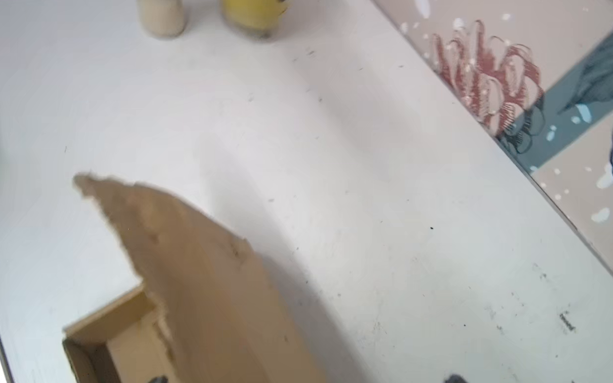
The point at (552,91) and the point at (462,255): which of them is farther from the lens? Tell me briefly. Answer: It's the point at (552,91).
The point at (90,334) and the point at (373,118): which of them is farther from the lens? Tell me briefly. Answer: It's the point at (373,118).
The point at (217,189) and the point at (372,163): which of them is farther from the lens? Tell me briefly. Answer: It's the point at (372,163).
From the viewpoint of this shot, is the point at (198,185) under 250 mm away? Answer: no
